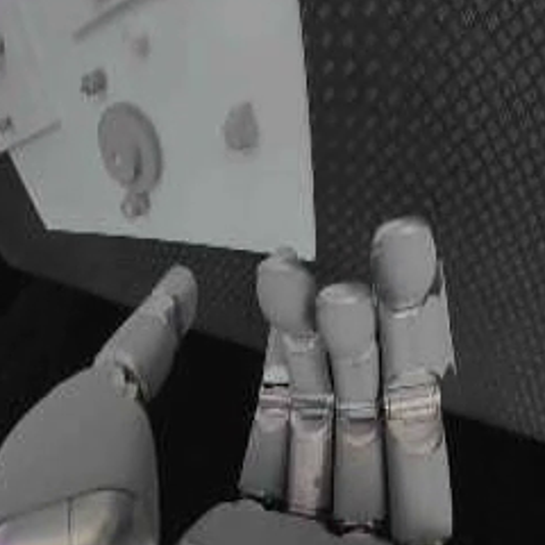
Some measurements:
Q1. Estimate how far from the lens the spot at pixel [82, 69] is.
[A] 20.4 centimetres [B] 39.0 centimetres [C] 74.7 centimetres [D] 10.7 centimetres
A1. [A]

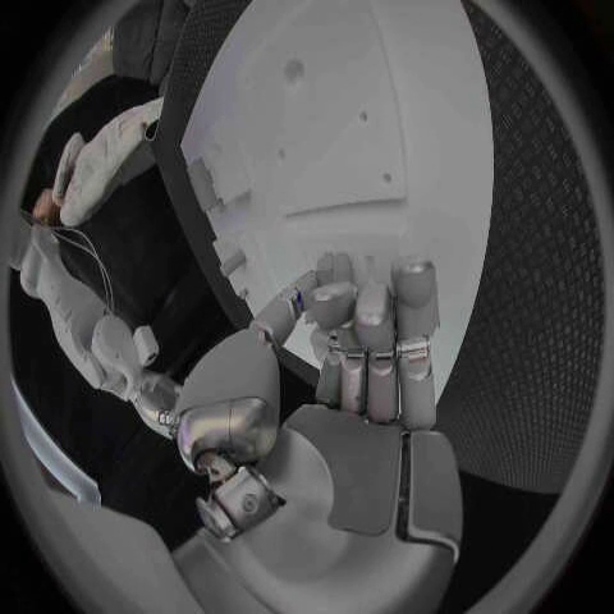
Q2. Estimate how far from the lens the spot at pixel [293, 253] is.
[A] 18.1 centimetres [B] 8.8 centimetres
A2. [A]

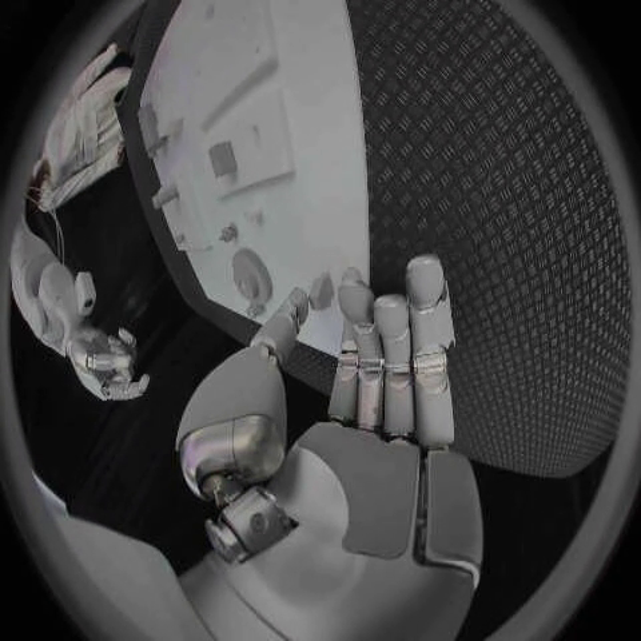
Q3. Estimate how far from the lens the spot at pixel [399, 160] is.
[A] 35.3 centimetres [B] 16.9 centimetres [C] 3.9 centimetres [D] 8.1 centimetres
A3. [D]

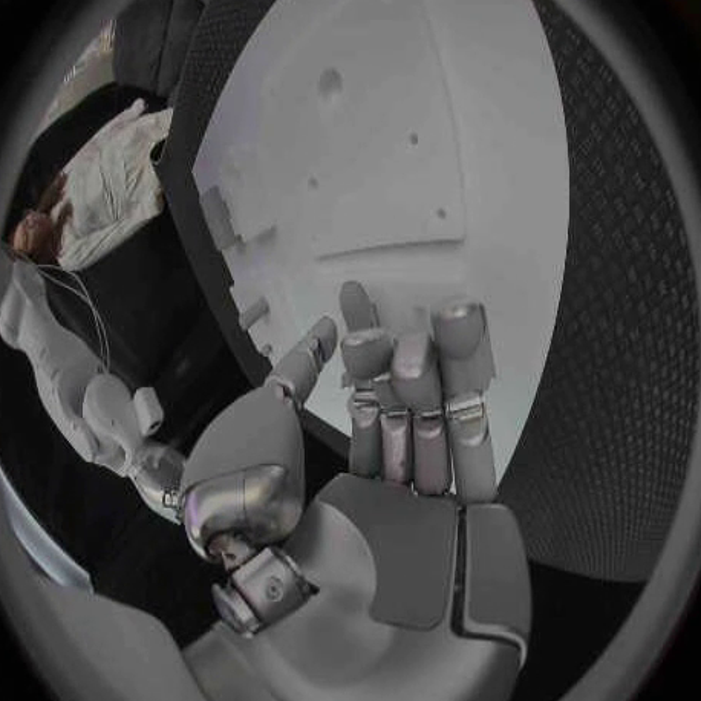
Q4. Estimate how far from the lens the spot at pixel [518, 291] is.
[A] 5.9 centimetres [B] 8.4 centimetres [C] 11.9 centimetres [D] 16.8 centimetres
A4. [B]

